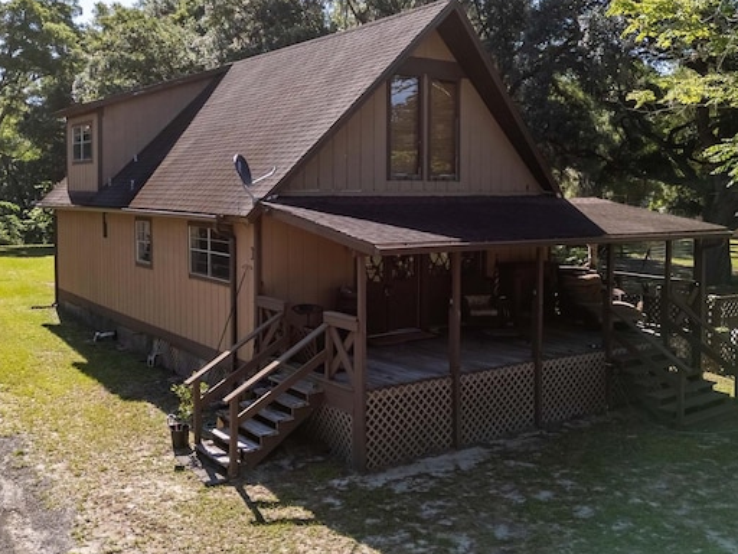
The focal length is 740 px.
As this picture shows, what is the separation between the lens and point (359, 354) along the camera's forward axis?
9052 millimetres

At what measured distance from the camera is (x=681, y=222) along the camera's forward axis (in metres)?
13.1

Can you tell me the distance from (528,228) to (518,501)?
4.24 metres

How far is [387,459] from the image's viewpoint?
947 centimetres

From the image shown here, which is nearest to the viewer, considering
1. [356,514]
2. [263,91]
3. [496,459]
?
[356,514]

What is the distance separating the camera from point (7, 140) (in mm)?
50175

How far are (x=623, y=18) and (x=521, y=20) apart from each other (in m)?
4.46

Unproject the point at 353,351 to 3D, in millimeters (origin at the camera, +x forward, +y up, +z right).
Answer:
(9329, -934, -188)

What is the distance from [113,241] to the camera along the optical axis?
652 inches

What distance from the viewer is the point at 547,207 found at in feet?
43.1

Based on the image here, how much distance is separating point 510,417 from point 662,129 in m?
19.0

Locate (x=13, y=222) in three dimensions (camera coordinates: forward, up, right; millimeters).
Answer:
(42827, 3078, -20175)

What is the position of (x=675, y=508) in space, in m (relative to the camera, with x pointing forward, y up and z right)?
(8.02, -2.54, 3.36)

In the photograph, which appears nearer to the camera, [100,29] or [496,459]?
[496,459]

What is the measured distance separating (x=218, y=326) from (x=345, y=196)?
299 cm

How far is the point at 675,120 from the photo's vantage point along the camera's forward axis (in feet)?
81.3

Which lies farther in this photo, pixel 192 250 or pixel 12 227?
pixel 12 227

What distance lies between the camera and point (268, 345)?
34.6 feet

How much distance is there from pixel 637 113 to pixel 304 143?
16608 mm

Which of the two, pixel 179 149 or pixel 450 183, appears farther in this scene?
pixel 179 149

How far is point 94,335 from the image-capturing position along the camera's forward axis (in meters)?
17.2

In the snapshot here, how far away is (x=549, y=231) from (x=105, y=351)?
9866 mm

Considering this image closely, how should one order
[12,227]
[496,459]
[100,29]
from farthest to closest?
[100,29], [12,227], [496,459]
